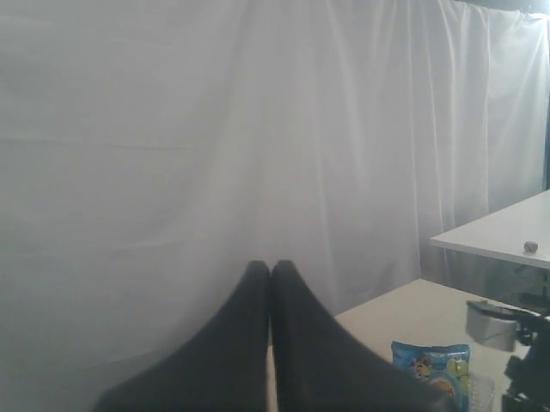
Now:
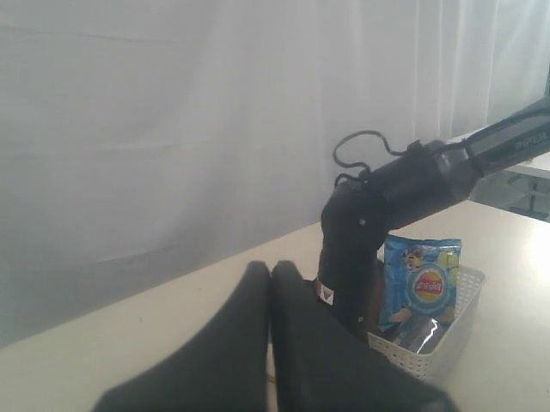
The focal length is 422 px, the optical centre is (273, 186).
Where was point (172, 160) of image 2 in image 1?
[181, 257]
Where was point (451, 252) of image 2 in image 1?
[460, 359]
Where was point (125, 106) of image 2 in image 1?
[140, 207]
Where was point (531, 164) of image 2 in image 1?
[533, 255]
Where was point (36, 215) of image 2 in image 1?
[46, 317]
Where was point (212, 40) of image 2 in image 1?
[222, 145]
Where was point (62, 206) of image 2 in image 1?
[71, 306]
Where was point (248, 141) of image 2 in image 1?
[255, 236]
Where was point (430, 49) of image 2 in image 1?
[426, 146]
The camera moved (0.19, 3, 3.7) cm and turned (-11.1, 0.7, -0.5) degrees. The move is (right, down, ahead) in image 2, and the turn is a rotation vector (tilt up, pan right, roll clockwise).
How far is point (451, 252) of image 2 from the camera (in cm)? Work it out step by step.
Match in image 1: (460, 359)
Lens distortion: small
Corrected for the turn = (460, 359) rotated by (11.1, -0.7, 0.5) degrees = (442, 270)
Shift in y = 270 - 252 = 18 px
Pixels from centre = 270 - 186 = 84 px
Depth = (focal length * move down - pixels from centre * move ahead) / shift = (422 * 3 - 84 * 3.7) / 18 = (1266 - 310.8) / 18 = 955.2 / 18 = 53.1 cm
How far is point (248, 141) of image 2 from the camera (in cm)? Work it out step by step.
Match in image 1: (255, 236)
Lens distortion: small
Corrected for the turn = (255, 236) rotated by (11.1, -0.7, 0.5) degrees = (250, 154)
Shift in y = 154 - 141 = 13 px
Pixels from centre = 154 - 186 = -32 px
Depth = (focal length * move down - pixels from centre * move ahead) / shift = (422 * 3 - (-32) * 3.7) / 13 = (1266 - (-118.4)) / 13 = 1384.4 / 13 = 106.5 cm
